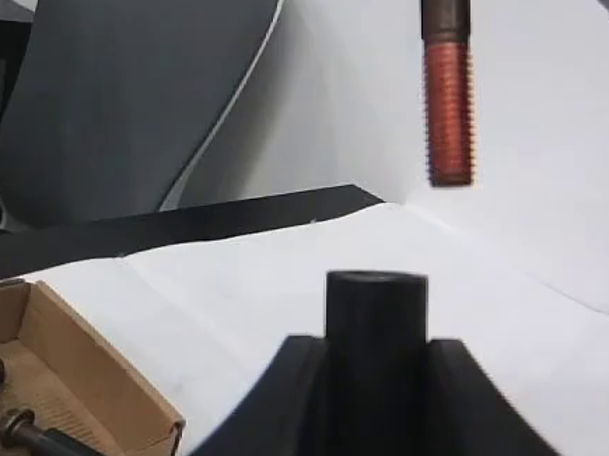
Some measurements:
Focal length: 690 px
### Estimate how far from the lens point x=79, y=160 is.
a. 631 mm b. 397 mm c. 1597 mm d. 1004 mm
d.

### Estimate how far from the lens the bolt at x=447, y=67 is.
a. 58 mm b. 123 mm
b.

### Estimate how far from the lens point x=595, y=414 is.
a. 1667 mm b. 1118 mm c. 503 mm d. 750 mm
c.

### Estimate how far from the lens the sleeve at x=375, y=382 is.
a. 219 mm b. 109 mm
b.

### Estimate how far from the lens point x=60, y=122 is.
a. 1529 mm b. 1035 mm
b.

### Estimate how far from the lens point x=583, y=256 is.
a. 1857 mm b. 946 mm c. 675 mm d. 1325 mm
c.

